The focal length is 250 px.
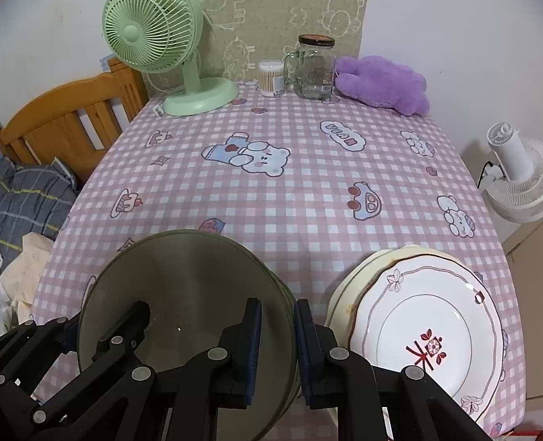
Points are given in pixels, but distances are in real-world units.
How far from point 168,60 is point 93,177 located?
0.246 m

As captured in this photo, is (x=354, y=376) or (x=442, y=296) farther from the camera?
(x=442, y=296)

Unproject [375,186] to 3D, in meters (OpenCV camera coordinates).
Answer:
(0.147, -0.050, 0.327)

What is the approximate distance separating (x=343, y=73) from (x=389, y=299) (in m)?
0.492

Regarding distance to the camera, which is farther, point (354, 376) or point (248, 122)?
point (248, 122)

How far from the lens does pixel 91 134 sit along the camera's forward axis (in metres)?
0.659

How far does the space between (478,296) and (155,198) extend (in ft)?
1.355

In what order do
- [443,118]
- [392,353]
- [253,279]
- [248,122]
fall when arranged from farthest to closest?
[443,118]
[248,122]
[392,353]
[253,279]

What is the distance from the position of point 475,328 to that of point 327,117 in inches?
16.57

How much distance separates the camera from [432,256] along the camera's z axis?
0.201m

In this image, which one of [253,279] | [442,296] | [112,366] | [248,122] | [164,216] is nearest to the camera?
[112,366]

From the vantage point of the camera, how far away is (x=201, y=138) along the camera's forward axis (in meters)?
0.397

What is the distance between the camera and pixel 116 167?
367 mm

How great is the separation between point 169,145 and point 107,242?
7.87 inches

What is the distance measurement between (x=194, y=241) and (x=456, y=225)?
34.8 cm

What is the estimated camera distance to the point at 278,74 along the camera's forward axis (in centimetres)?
44.8

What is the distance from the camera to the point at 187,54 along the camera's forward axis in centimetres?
33.7

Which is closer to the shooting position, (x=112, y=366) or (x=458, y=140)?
(x=112, y=366)

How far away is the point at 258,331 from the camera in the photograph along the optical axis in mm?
92

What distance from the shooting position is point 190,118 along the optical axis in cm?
44.4

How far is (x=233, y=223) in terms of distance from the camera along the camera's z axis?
0.951 ft

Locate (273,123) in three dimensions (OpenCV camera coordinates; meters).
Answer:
(0.003, -0.176, 0.421)

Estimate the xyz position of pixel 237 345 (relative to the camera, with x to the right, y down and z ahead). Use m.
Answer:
(-0.013, 0.045, 0.080)
